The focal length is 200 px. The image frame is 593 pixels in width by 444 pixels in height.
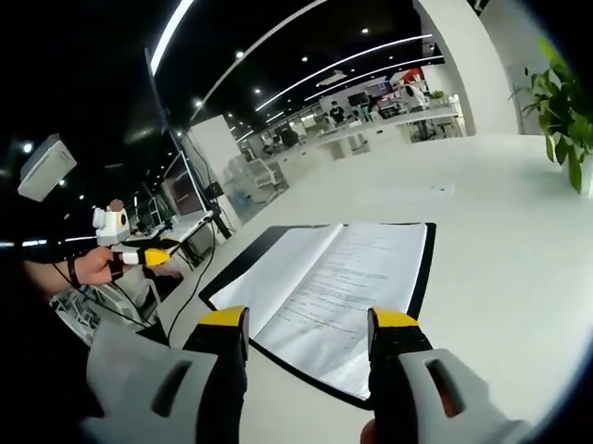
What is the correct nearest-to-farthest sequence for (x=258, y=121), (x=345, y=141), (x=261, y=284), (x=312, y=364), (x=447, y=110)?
1. (x=312, y=364)
2. (x=261, y=284)
3. (x=447, y=110)
4. (x=345, y=141)
5. (x=258, y=121)

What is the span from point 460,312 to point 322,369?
0.568 feet

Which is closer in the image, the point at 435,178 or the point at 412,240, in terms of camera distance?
the point at 412,240

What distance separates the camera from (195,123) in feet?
12.701

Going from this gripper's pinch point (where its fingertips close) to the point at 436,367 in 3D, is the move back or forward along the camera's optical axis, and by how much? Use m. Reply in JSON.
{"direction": "back", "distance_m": 0.082}

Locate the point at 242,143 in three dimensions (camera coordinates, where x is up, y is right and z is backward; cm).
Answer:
(210.3, -157.3, -450.4)

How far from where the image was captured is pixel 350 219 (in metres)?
0.461

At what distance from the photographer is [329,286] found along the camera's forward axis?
291mm

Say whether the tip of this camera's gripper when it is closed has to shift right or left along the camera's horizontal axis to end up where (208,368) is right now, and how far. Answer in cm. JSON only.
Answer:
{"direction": "left", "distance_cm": 3.8}

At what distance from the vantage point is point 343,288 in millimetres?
276

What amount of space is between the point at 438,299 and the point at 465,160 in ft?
1.770

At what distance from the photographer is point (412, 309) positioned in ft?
0.655

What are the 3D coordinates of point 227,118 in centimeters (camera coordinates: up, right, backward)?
(277.0, -197.2, -421.9)

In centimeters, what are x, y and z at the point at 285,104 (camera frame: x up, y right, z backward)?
(343.9, -51.6, -476.7)

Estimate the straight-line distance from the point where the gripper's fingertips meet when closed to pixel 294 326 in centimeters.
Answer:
14.8

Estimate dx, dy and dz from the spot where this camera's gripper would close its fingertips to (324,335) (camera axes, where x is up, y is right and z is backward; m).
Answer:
(-0.075, 0.022, -0.092)

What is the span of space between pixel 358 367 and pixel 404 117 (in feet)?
9.944

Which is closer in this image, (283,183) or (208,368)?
(208,368)

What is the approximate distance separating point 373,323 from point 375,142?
8.046ft

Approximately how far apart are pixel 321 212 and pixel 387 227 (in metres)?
0.244

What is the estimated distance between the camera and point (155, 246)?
32.9 centimetres

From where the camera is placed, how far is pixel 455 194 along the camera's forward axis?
345 millimetres

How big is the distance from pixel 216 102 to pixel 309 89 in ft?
8.732

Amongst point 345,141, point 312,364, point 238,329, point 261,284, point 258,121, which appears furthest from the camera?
point 258,121

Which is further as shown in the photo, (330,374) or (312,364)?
(312,364)

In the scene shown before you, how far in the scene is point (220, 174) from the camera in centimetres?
407.6

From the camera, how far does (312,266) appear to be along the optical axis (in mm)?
351
